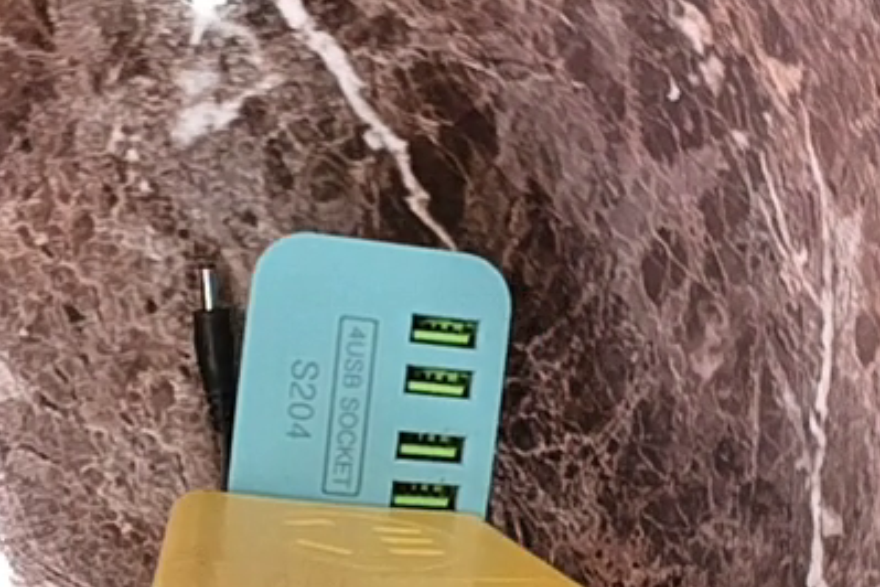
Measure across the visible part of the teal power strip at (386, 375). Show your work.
True span ≈ 5.0 cm
Endpoints: (241, 359), (501, 389)
Span in pixels = √((501 − 241)² + (389 − 359)²) = 262 px
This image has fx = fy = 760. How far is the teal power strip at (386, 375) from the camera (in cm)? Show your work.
Distance = focal length × true span / span in pixels = 760 × 5.0 / 262 = 14.5 cm
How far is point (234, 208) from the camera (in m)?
0.164
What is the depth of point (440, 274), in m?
0.144
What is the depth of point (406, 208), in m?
0.172
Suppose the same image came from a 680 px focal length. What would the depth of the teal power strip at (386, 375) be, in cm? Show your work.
Distance = focal length × true span / span in pixels = 680 × 5.0 / 262 = 13.0 cm
